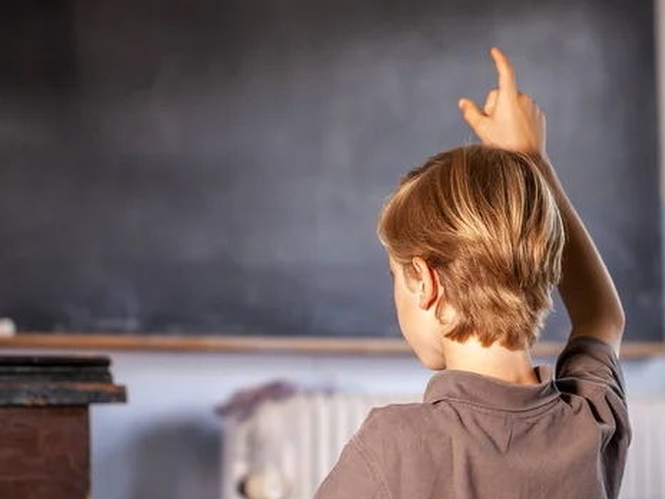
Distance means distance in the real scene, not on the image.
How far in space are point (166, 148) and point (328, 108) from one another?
0.52 metres

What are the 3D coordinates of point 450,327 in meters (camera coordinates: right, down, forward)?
(0.11, 0.07, 1.04)

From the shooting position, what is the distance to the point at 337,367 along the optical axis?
3.38m

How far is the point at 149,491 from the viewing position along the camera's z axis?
3.17 metres

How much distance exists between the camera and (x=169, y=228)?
10.6 ft

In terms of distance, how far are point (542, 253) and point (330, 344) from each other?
232cm

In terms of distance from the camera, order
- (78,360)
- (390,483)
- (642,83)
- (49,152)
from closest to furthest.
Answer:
(390,483), (78,360), (49,152), (642,83)

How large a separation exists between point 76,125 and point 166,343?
64 cm

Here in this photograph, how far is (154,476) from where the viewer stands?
3180mm

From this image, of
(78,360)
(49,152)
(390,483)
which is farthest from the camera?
(49,152)

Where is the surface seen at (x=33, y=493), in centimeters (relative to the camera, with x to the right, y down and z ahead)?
(-26, 21, 101)

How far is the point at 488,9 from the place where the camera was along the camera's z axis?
370 centimetres

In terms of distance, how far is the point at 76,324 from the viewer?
10.1 ft

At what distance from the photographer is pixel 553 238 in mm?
1015

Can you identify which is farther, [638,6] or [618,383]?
[638,6]

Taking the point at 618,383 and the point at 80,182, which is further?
the point at 80,182

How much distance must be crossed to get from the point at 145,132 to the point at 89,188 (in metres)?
0.23

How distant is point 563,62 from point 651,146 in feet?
1.31

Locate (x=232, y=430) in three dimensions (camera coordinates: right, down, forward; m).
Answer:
(-0.27, 0.50, 3.18)

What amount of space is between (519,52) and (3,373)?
296 centimetres

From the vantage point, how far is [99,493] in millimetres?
3118

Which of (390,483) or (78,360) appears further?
(78,360)

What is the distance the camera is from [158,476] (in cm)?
318
